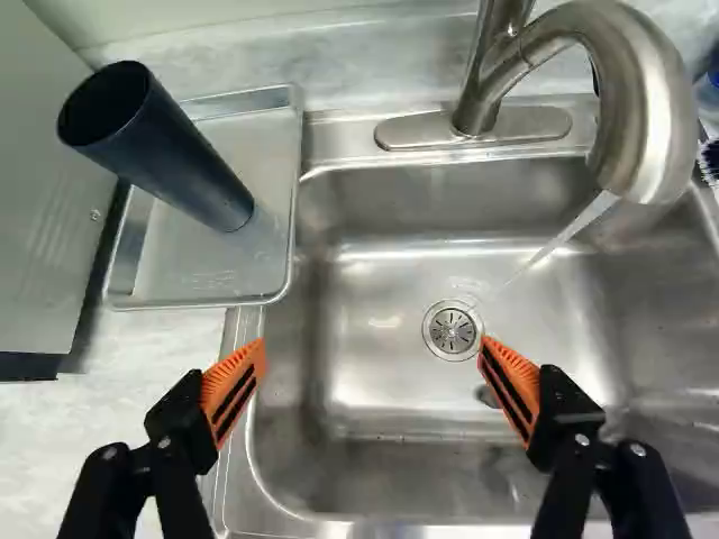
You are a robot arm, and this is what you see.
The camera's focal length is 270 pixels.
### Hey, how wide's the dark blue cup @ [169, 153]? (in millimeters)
78 mm.

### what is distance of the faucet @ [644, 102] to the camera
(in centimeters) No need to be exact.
13 cm.

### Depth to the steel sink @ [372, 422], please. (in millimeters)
449 mm.

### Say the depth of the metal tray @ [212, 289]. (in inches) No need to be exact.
13 in.

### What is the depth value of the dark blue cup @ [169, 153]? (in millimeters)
228 mm.

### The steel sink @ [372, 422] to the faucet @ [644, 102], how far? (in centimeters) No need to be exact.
48 cm.

